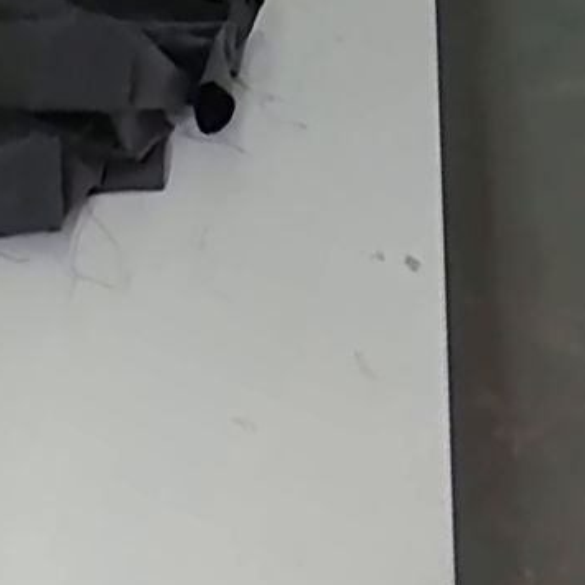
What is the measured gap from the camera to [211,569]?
425 mm

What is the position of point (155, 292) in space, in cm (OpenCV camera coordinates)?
(-6.7, 0.0, 50.3)

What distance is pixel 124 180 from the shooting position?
542 mm

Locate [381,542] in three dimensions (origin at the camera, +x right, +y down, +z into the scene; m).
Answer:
(0.037, 0.104, 0.432)

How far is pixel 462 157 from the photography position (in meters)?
1.506

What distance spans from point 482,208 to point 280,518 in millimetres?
1092

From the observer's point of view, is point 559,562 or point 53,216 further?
point 559,562

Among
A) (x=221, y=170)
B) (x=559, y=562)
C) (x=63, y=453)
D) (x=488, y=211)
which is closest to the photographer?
(x=63, y=453)

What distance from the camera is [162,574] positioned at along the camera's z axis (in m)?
0.423

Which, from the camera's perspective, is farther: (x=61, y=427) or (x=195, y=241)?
(x=195, y=241)

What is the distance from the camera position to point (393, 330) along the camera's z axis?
1.651ft

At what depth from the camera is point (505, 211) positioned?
4.878 ft

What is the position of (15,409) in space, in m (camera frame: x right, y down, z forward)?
(-0.127, 0.054, 0.467)

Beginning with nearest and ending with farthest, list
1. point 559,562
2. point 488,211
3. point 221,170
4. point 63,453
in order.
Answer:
point 63,453
point 221,170
point 559,562
point 488,211

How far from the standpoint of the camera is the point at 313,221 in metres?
0.541

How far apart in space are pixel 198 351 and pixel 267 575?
0.113 m

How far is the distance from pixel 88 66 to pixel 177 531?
0.249m

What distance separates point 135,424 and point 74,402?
3.1 cm

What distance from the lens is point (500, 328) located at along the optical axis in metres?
1.422

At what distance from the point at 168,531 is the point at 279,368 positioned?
9.6 cm

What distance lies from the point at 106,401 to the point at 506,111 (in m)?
1.241

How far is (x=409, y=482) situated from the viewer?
44.9cm
